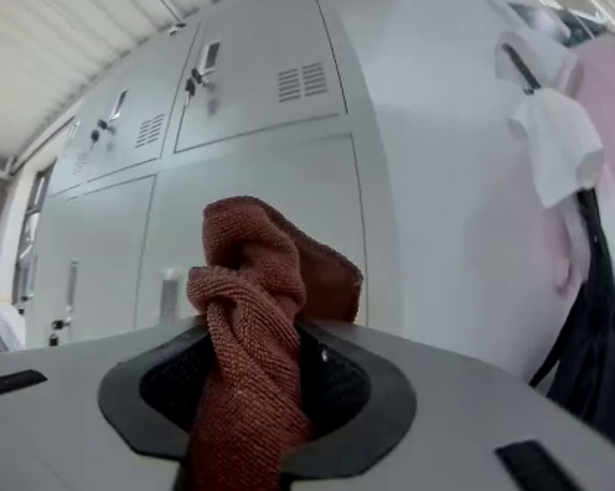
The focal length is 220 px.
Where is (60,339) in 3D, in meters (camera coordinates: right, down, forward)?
(-0.445, 0.210, 0.252)

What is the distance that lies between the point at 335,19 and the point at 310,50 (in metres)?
0.092

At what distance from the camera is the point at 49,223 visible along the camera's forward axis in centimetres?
32.0

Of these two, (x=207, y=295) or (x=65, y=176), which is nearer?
(x=207, y=295)

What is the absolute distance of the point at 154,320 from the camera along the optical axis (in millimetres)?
224

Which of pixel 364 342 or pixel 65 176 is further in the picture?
pixel 65 176

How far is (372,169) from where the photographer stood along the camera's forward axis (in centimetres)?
20.8

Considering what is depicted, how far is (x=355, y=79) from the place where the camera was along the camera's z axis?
0.228 meters

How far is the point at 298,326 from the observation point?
0.089 meters

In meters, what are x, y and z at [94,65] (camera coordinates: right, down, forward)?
(-1.403, -1.221, 0.746)

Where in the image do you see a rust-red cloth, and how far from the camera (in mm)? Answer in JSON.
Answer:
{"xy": [250, 392], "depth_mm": 68}

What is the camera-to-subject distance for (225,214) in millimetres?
84

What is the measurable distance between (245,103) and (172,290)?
26.5 centimetres

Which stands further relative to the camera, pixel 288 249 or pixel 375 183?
pixel 375 183

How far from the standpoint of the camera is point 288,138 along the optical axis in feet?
0.761

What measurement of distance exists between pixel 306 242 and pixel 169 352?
7.1cm

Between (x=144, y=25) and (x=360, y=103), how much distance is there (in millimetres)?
1503

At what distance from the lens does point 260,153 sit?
0.236 metres
